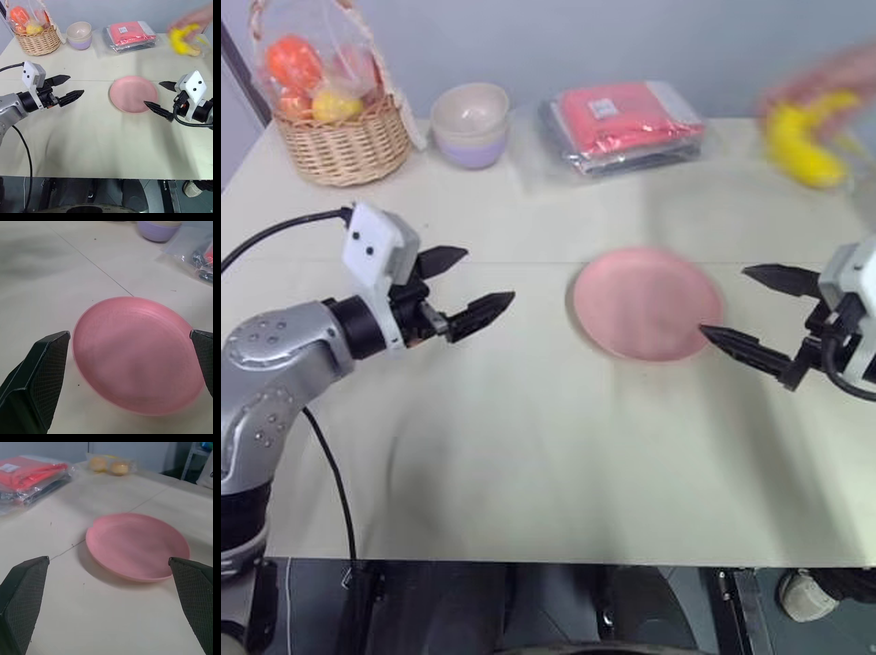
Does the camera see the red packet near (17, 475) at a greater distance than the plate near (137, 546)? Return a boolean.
true
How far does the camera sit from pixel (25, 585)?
I'd estimate 2.7 inches.
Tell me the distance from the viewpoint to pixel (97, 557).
12.3 inches from the camera.
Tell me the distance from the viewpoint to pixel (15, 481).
Its depth is about 15.8 inches.
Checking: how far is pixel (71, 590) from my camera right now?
The depth is 10.4 inches.
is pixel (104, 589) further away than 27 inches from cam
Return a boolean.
false
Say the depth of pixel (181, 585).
I'd say 3.7 inches.
